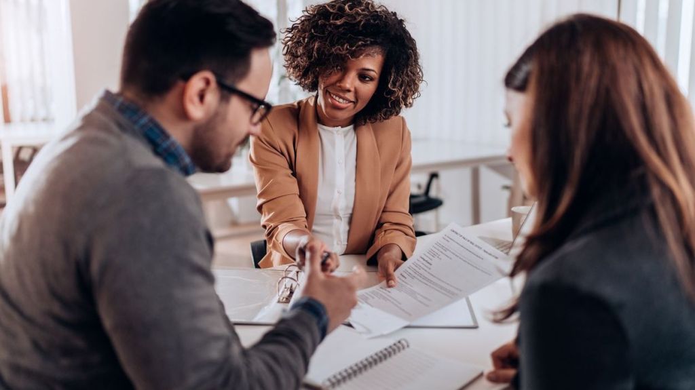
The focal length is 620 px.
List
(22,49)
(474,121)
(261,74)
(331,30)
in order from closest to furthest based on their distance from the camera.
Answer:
(261,74) < (331,30) < (22,49) < (474,121)

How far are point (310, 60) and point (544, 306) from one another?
4.50 ft

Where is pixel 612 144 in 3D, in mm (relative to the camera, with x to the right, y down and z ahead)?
(326, -62, 767)

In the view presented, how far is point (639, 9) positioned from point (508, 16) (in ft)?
3.08

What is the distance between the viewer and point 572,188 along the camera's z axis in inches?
30.7

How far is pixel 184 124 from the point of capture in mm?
896

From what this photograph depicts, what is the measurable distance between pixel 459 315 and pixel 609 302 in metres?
0.67

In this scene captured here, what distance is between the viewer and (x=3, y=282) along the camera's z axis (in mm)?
832

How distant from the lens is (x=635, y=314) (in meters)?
0.69

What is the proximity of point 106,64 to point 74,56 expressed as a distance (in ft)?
0.57

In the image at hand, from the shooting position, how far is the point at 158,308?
71 centimetres

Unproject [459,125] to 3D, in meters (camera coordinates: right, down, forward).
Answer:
(0.78, -0.49, 4.35)

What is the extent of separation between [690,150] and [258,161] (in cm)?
129

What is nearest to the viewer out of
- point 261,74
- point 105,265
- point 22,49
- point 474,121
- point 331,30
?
point 105,265

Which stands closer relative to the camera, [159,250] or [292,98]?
[159,250]

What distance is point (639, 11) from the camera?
313 cm

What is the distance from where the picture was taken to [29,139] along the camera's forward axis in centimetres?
343

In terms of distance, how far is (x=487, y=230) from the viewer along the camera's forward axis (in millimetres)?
2033

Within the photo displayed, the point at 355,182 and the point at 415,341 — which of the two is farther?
the point at 355,182

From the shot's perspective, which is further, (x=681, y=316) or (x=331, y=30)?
(x=331, y=30)

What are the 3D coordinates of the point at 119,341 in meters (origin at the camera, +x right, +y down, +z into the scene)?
(-0.27, 0.17, 0.73)

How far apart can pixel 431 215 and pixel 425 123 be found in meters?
0.73

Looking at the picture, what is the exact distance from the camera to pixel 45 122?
356 centimetres
